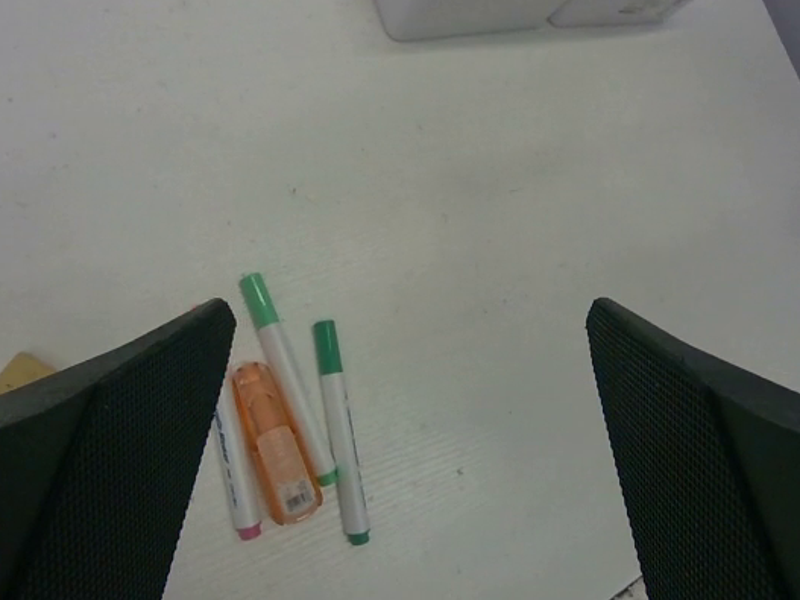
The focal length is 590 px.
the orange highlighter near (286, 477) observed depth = 12.0 in
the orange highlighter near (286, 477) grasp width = 0.9 in
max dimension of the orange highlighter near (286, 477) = 3.4 in
